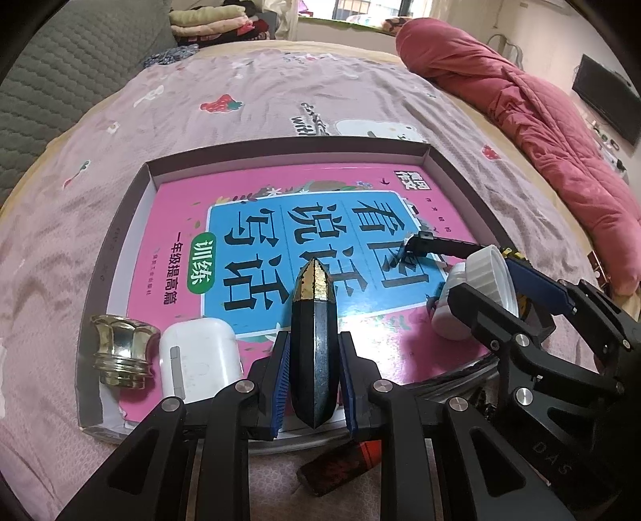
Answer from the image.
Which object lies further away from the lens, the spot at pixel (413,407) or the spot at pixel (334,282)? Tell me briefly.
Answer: It would be the spot at pixel (334,282).
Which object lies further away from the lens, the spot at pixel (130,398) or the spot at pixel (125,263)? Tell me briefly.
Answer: It would be the spot at pixel (125,263).
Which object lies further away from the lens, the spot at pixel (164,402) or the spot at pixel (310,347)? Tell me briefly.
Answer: It would be the spot at pixel (310,347).
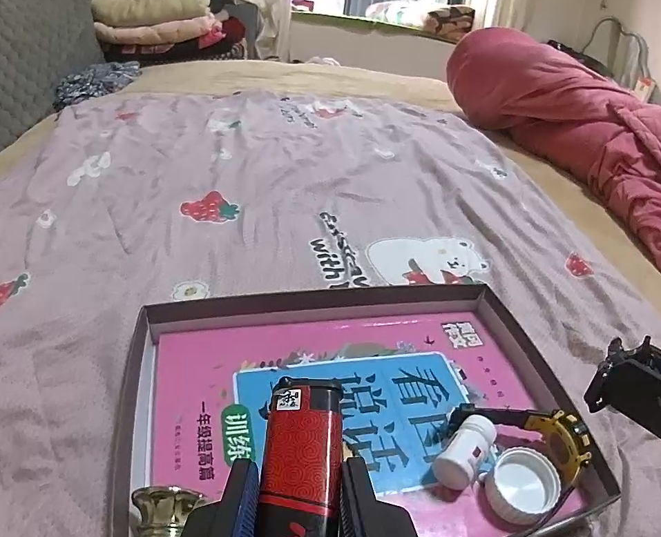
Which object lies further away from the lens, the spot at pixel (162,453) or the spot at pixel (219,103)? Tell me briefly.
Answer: It would be the spot at pixel (219,103).
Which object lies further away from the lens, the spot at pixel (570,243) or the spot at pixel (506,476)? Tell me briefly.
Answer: It would be the spot at pixel (570,243).
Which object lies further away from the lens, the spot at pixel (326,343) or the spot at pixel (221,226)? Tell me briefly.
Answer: It would be the spot at pixel (221,226).
